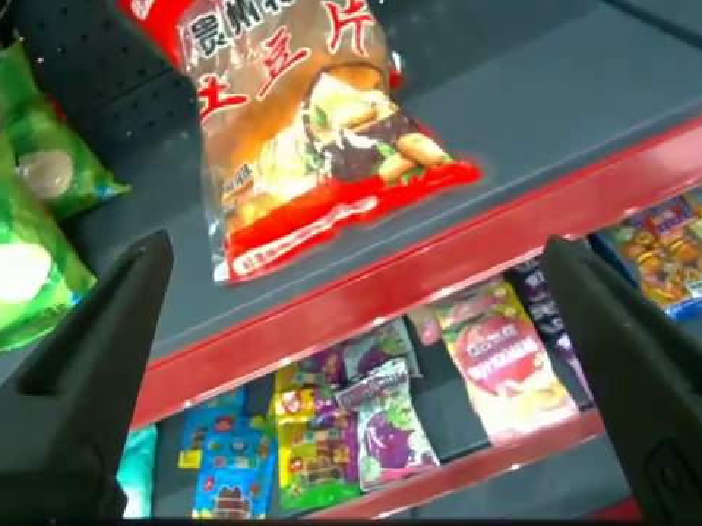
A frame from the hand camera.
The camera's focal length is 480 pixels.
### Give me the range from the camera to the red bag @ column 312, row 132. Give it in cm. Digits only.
29.5

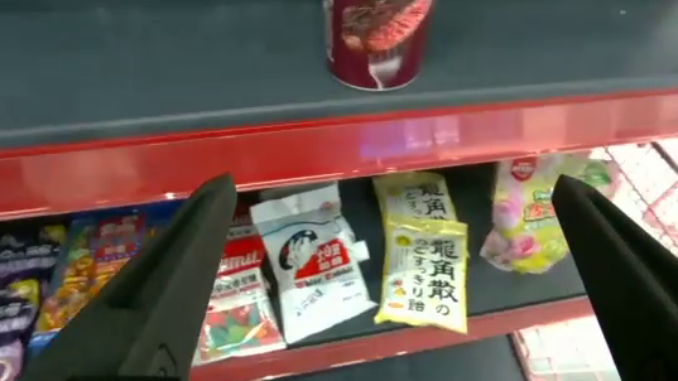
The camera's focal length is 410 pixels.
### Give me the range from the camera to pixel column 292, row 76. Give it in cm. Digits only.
28.3

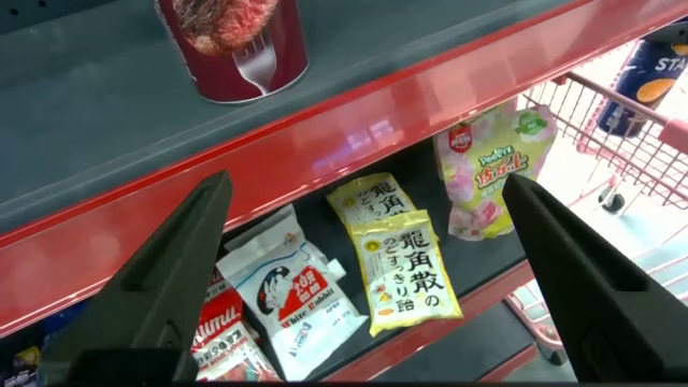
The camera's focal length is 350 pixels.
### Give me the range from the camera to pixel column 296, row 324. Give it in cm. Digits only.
50.1

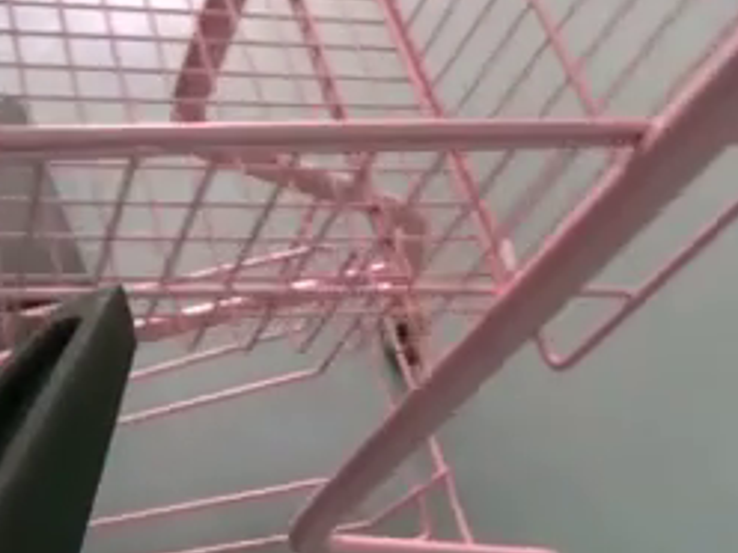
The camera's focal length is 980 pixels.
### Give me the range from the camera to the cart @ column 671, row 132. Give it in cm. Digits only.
33.2

